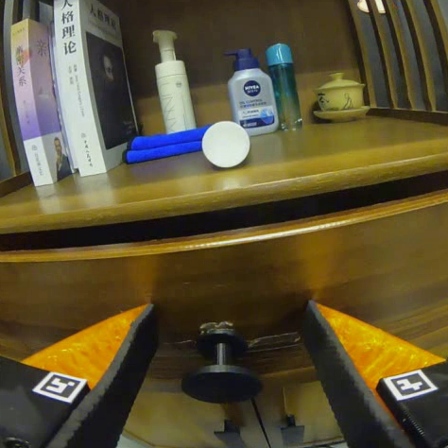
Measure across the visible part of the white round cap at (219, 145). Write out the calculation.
Actual span ~ 3.6 cm
Edges: (201, 145), (249, 145)
Apparent span = 249 - 201 = 48 px
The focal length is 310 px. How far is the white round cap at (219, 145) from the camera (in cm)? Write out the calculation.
Depth = focal length * actual span / apparent span = 310 * 3.6 / 48 = 23.2 cm
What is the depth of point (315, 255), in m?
0.134
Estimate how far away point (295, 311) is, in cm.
14.1
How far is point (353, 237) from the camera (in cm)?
13.2
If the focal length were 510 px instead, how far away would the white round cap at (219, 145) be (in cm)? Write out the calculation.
Depth = focal length * actual span / apparent span = 510 * 3.6 / 48 = 38.2 cm
